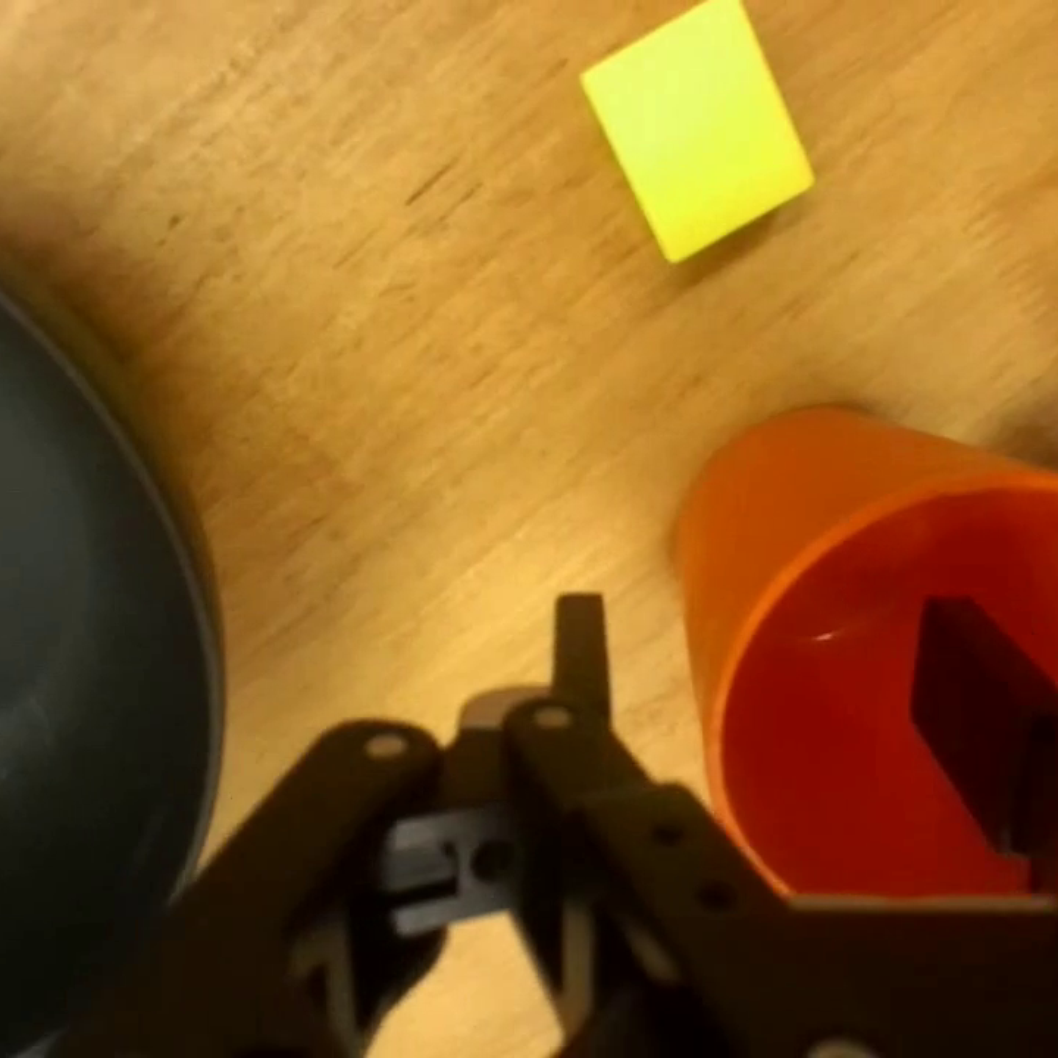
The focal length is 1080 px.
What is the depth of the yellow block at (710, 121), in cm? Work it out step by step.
True span ≈ 2.8 cm
Endpoints: (620, 167), (777, 89)
Apparent span = sqrt((777 - 620)^2 + (167 - 89)^2) = 175 px
Distance from the camera = focal length * true span / apparent span = 1080 * 2.8 / 175 = 17.3 cm
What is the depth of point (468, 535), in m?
0.228
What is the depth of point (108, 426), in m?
0.147
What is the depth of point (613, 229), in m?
0.209
